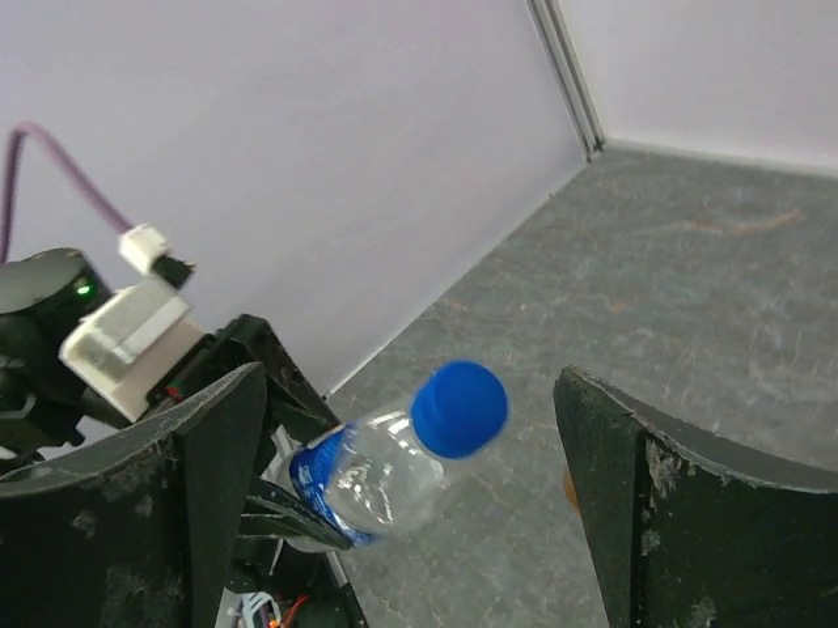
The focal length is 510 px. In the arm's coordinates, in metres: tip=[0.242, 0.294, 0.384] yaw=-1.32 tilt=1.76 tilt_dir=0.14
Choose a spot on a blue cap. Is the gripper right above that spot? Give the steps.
Blue cap: pixel (461, 408)
Going straight down, the gripper lands at: (449, 424)
Gap right in the picture: about 0.004 m
Gap up in the picture: about 0.005 m
Picture right, in the arm's axes = (cos(yaw), sin(yaw)) = (cos(-1.32), sin(-1.32)) = (0.248, -0.969)
Picture up, in the arm's axes = (-sin(yaw), cos(yaw)) = (0.969, 0.248)
Move = gap right * picture right + gap up * picture up = 0.004 * (0.248, -0.969) + 0.005 * (0.969, 0.248) = (0.006, -0.003) m
New position = tip + move = (0.242, 0.294) + (0.006, -0.003) = (0.248, 0.291) m
Distance to move = sqrt(0.006^2 + (-0.003)^2) = 0.007 m
Lined up (within 0.02 m)? 0.007 < 0.02, so yes
